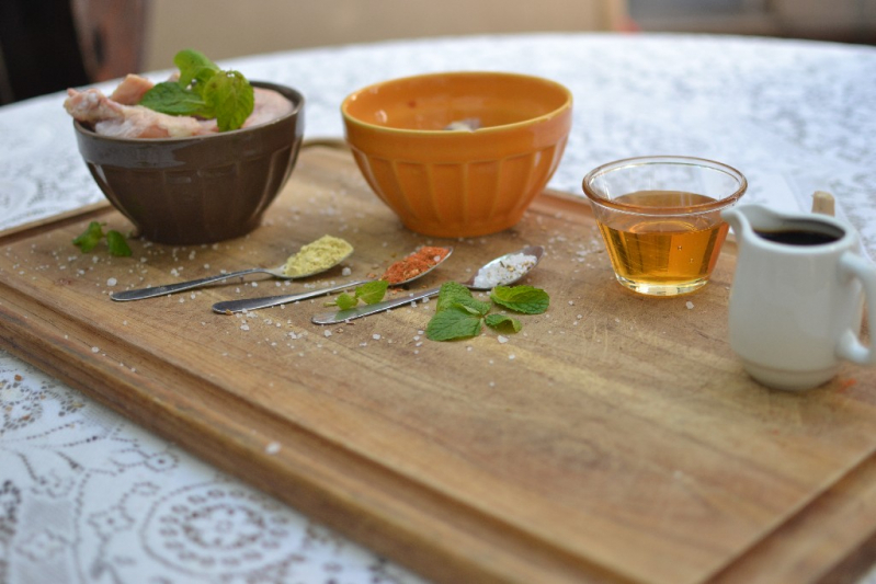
(1) Less than 0.4 metres between the lens and the orange ceramic bowl at x=459, y=158? True or false?
Solution: false
(2) In this photo, does the spoon with yellow mustard at x=287, y=271 lie less than 2 metres from the point the shot was taken from? True or false?
Solution: true
(3) Work out how far the spoon with red spice at x=390, y=276 is from the camera's viewpoint. Use a full sentence.
Solution: From the lens, the spoon with red spice at x=390, y=276 is about 0.715 metres away.
(4) distance camera the metal spoon at x=214, y=278
Use a full sentence.
Solution: The distance between the lens and the metal spoon at x=214, y=278 is 0.725 metres.
(5) depth of point x=104, y=106
Use a full sentence.
Solution: From the viewpoint of this photo, point x=104, y=106 is 0.742 metres away.
(6) Please verify whether the lens is less than 1.7 metres from point x=867, y=224. True or false?
Solution: true
(7) Estimate the camera's range to point x=462, y=256. Use a full sentence.
Solution: Point x=462, y=256 appears at a camera distance of 0.749 metres.
(8) What's the range from the camera to point x=743, y=102? Use a full sentence.
Solution: From the viewpoint of this photo, point x=743, y=102 is 0.996 metres away.
